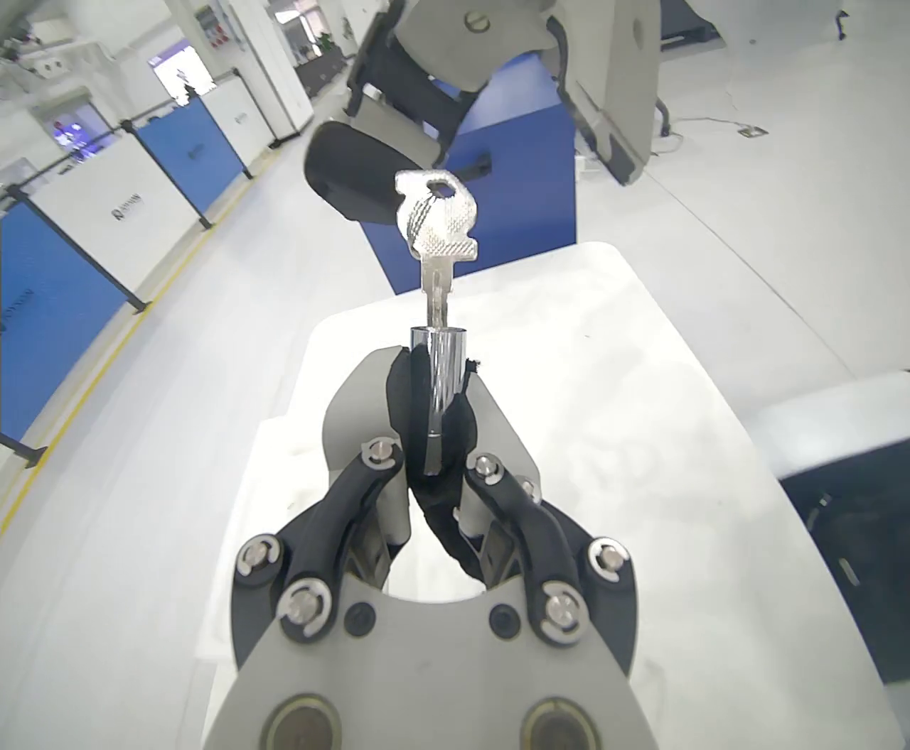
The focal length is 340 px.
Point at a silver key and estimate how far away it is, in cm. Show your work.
Position in the image: (434, 225)
Edge pixels: (435, 171), (441, 327)
Size in pixels = √((441 − 435)² + (327 − 171)²) = 156 px
True size ≈ 4.9 cm
Depth = focal length × true size ÷ size in pixels = 340 × 4.9 ÷ 156 = 10.7 cm
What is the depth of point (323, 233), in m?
2.580
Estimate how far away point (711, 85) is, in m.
2.225
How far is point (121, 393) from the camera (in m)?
2.074
